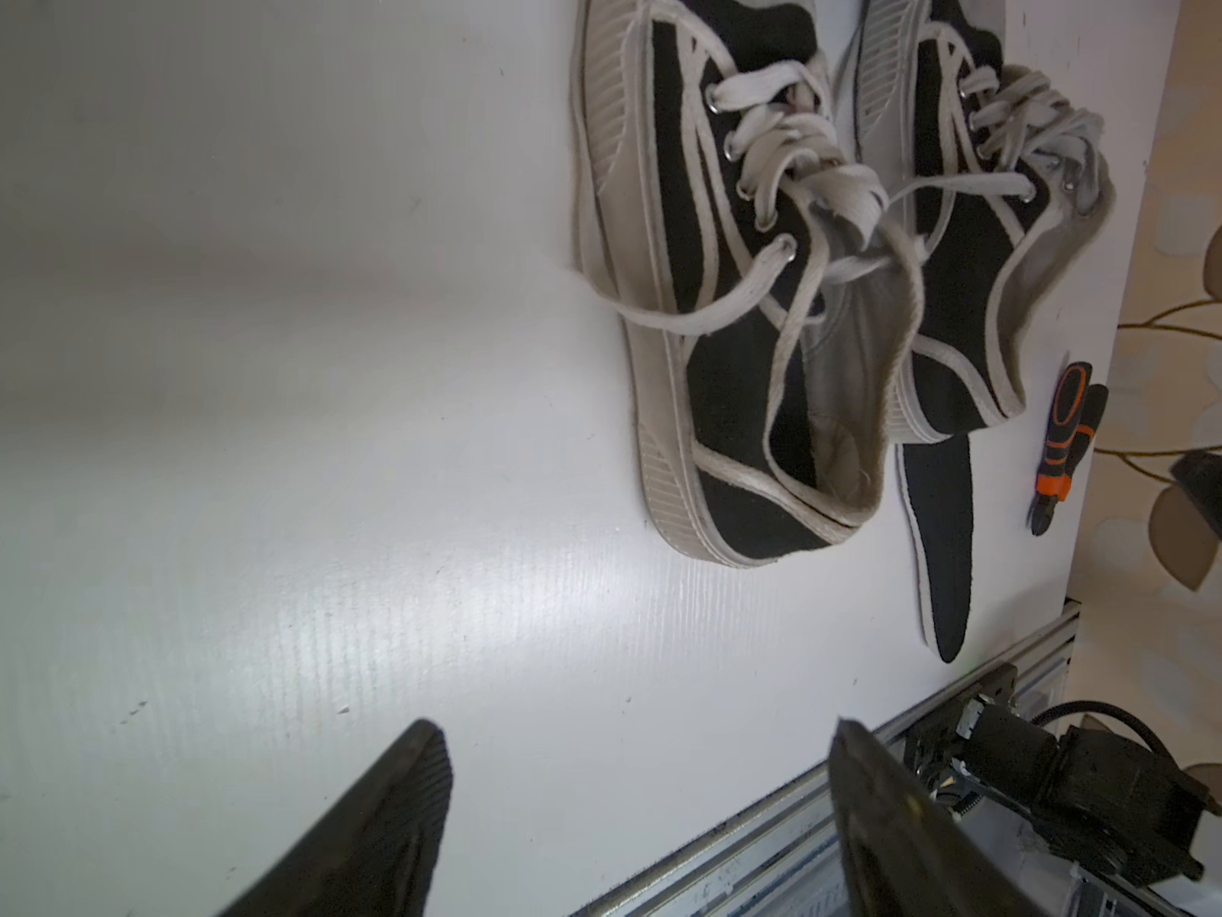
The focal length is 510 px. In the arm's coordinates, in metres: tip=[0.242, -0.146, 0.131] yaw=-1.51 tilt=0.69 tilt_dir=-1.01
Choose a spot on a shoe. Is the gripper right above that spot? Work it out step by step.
Shoe: pixel (755, 275)
Spot straight below the gripper: (452, 559)
Offset right in the image ≈ 0.078 m
Offset up in the image ≈ 0.091 m
Image right, in the arm's axes = (cos(yaw), sin(yaw)) = (cos(-1.51), sin(-1.51)) = (0.061, -0.998)
Image up, in the arm's axes = (-sin(yaw), cos(yaw)) = (0.998, 0.061)
Move = offset right × image right + offset up × image up = 0.078 × (0.061, -0.998) + 0.091 × (0.998, 0.061) = (0.096, -0.072) m
Target = tip + move = (0.242, -0.146) + (0.096, -0.072) = (0.338, -0.218) m
Length of the move = √(0.096² + (-0.072)²) = 0.120 m
Lined up (within 0.02 m)? 0.120 ≥ 0.02, so no
